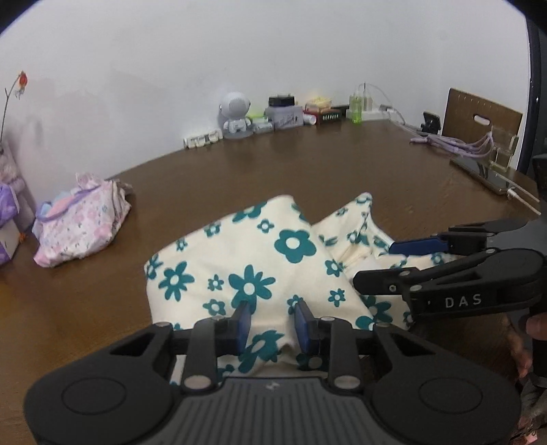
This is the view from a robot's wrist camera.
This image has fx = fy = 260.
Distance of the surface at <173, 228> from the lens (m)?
Roughly 0.321 m from the viewpoint.
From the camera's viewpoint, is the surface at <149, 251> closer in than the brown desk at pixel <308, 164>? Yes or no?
yes
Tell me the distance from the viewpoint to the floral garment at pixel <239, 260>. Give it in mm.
The camera is 177 mm from the floral garment at pixel <239, 260>.
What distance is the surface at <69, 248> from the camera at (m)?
That's 0.274 m.
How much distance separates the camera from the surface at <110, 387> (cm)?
That's 4.9 cm.
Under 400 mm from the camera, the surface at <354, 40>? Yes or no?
no
